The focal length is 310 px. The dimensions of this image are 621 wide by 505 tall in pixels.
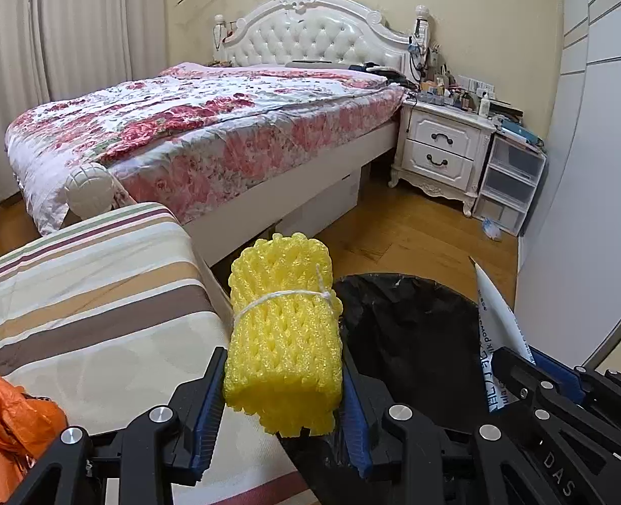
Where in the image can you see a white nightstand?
[444,147]

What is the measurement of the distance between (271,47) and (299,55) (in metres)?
0.283

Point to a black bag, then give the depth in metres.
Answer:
(417, 333), 0.338 metres

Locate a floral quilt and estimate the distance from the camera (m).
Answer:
(200, 136), 0.633 m

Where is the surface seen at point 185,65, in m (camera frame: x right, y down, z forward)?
(-0.934, -1.510, 1.985)

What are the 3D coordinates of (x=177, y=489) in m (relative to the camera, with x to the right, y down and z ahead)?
(-0.061, 0.113, 0.105)

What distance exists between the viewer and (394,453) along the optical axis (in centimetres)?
6.3

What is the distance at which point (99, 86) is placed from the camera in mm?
2006

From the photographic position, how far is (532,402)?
9.4cm

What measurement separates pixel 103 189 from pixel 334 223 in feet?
3.784

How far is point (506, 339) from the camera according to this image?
0.149 meters

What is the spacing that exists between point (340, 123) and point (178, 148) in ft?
2.326

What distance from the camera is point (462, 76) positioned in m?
1.590

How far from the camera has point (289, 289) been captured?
114mm

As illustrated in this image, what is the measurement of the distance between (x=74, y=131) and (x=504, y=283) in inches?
67.86

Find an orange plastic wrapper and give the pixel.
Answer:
(13, 419)

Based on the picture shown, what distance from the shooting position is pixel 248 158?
78.2cm

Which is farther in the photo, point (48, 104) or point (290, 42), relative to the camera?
point (290, 42)

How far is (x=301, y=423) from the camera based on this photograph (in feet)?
0.320

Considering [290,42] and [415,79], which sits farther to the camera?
[290,42]
